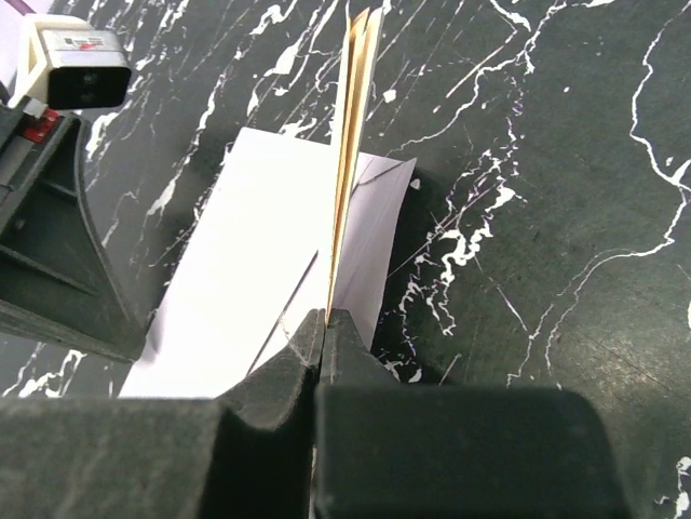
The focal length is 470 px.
Checking the surface at (214, 164) against the surface at (473, 134), the one with less depth is the surface at (473, 134).
The distance separating the surface at (627, 85) and the surface at (214, 164) is roughly 8 inches.
The surface at (627, 85) is at a depth of 6 inches.
The surface at (603, 190) lies at a distance from the surface at (271, 364) of about 5 inches.
